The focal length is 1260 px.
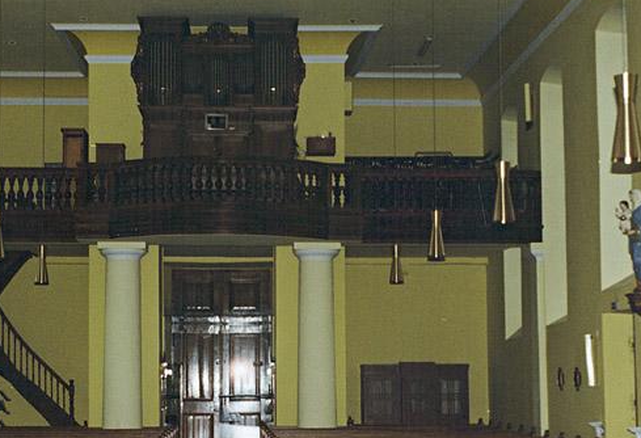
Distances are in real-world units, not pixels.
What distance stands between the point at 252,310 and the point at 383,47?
6.15 meters

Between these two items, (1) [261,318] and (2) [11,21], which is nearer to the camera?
(2) [11,21]

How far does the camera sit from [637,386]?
53.4 feet

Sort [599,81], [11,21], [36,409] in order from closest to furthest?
[599,81] → [11,21] → [36,409]

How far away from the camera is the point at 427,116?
2645 centimetres

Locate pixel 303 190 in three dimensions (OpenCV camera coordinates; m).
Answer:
(-0.27, -0.44, 19.70)

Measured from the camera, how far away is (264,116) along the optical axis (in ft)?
69.4

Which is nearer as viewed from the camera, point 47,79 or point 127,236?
point 127,236

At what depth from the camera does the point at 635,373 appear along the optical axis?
16.6 meters

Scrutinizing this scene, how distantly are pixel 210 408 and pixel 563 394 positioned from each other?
779cm

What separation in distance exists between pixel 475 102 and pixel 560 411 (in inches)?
332

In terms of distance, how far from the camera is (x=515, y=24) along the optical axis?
2133 cm

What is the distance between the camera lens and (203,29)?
2213cm

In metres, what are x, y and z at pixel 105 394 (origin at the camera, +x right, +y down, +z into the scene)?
(-3.48, 2.83, 20.25)

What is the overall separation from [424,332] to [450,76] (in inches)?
207

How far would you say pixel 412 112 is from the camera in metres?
26.5

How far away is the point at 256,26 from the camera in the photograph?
2103 centimetres

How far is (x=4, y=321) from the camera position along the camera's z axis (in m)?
25.2

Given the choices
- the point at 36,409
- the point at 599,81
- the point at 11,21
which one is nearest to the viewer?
the point at 599,81

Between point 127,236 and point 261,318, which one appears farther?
point 261,318

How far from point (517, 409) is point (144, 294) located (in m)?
6.99

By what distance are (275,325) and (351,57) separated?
5.19 m

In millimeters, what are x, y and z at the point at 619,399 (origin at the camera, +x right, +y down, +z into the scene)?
(4064, 2455, 17310)
